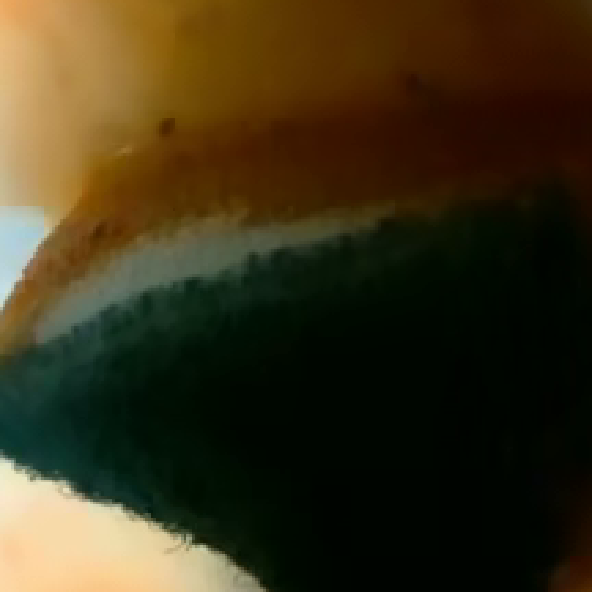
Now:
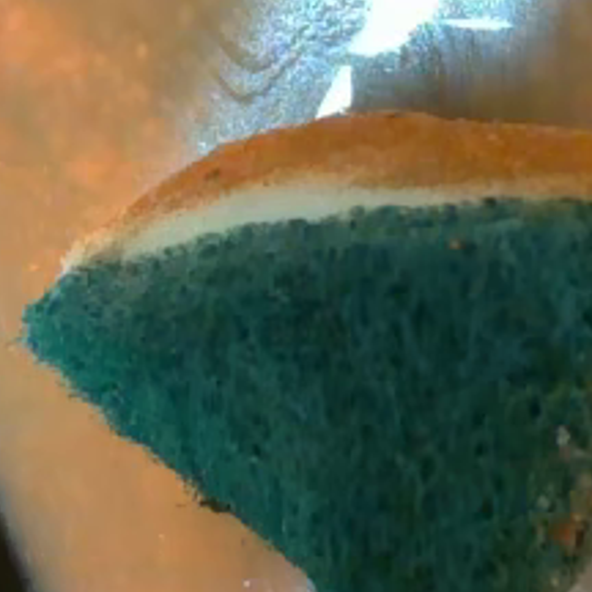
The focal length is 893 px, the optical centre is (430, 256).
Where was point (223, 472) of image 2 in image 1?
on the gripper
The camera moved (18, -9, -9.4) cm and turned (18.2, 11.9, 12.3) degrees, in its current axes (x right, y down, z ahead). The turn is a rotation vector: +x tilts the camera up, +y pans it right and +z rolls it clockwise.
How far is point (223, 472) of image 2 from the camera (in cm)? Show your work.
In image 1: it moves with the camera, so can't triangulate
Depth ≈ 6.8 cm
